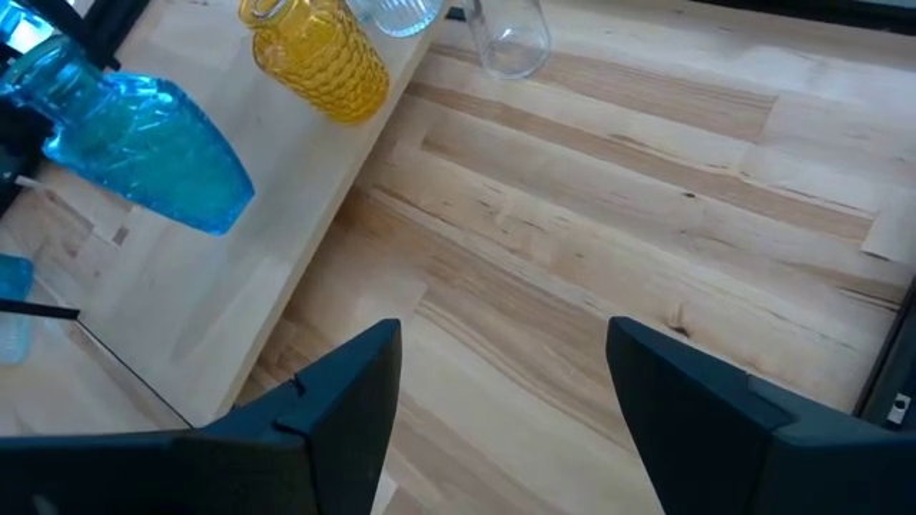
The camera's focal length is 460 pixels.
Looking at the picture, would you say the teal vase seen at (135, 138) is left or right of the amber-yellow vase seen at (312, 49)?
left

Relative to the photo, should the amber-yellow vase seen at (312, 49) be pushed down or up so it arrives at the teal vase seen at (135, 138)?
down

